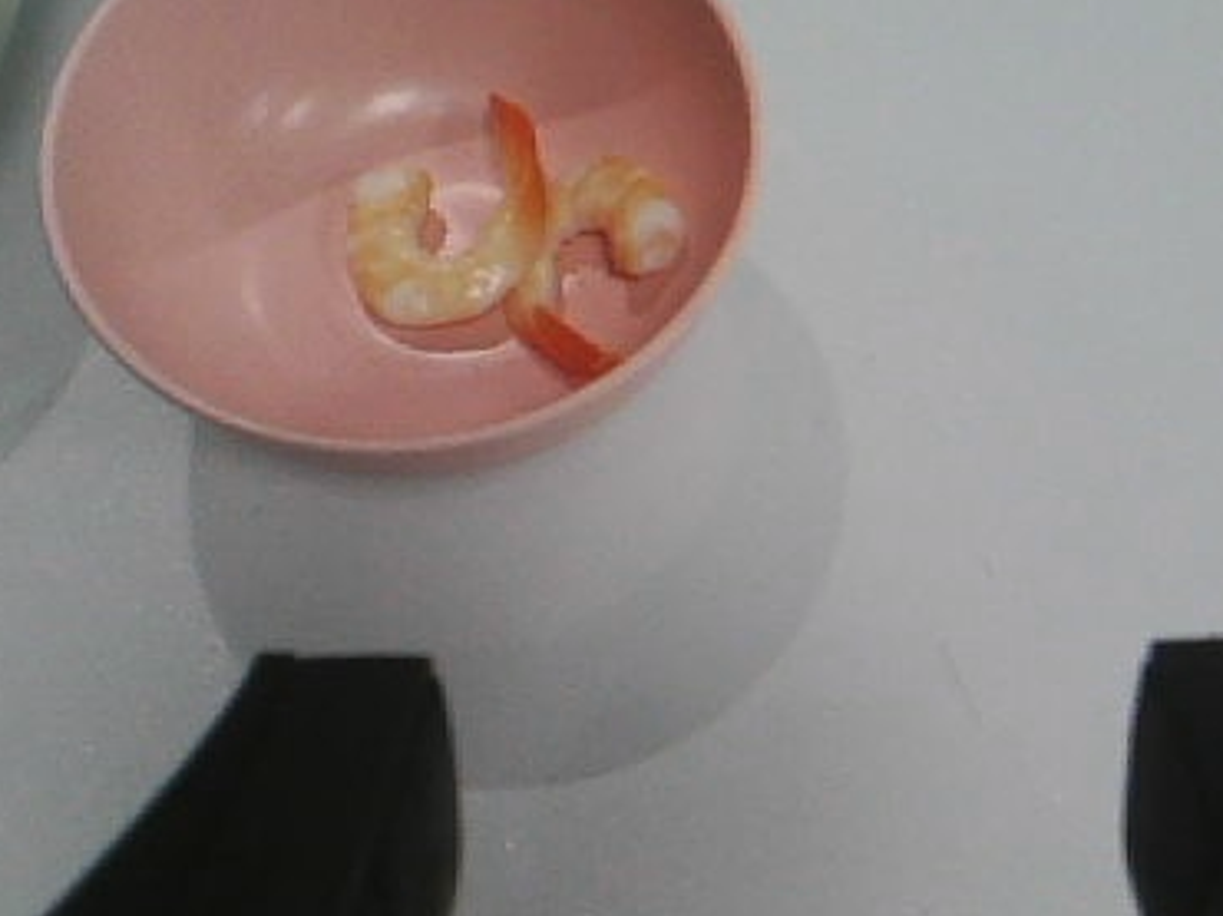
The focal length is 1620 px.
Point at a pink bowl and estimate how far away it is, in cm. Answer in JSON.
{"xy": [332, 28], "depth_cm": 35.0}
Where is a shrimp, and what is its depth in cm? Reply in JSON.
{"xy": [414, 286], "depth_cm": 34.3}
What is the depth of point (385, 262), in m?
0.34
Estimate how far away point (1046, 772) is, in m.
0.32
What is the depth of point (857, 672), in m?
0.33
